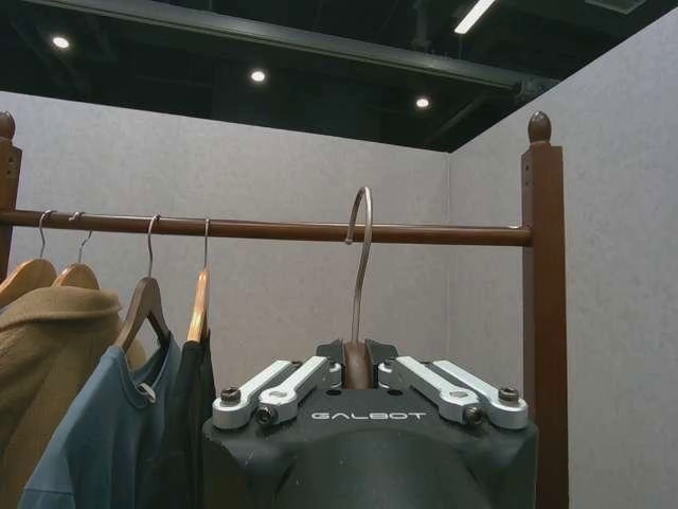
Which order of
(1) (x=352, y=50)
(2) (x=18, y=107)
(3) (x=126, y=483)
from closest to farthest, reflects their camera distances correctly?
(3) (x=126, y=483)
(2) (x=18, y=107)
(1) (x=352, y=50)

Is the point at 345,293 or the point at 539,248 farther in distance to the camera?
the point at 345,293

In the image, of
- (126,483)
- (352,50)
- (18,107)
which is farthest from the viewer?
(352,50)

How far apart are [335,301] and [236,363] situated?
607 millimetres

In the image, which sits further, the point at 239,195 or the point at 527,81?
the point at 527,81

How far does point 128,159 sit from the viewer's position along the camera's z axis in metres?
2.094

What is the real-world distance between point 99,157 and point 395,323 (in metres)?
1.777

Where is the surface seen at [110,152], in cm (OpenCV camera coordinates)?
(-112.5, -53.2, 207.7)

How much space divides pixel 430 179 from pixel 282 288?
1.083m

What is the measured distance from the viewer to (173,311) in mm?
2068

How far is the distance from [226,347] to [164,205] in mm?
793

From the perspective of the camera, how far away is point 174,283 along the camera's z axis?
82.43 inches

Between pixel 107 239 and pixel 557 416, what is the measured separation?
202.3 centimetres

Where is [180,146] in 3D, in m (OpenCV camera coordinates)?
(-0.799, -0.578, 2.156)

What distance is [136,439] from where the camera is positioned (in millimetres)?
497

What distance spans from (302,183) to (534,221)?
185.5cm

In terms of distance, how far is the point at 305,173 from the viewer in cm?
229.2

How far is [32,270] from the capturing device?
55.8 centimetres

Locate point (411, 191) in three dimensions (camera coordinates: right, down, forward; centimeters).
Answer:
(45.4, -38.6, 241.9)

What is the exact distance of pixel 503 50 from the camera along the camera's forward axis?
4.688 m

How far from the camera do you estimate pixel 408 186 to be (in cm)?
241.9

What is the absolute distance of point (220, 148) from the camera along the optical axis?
7.219 ft
